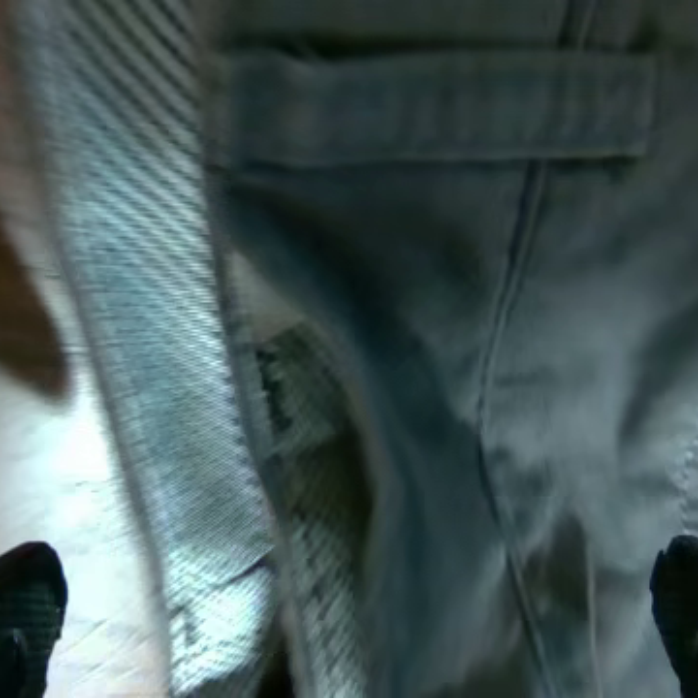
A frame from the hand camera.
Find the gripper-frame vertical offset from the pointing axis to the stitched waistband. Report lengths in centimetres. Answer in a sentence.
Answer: Moving 6.3 centimeters up aligns it.
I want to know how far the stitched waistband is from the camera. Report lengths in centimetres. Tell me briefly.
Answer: 10.4 centimeters from the camera.
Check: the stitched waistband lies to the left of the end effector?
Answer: Nope.
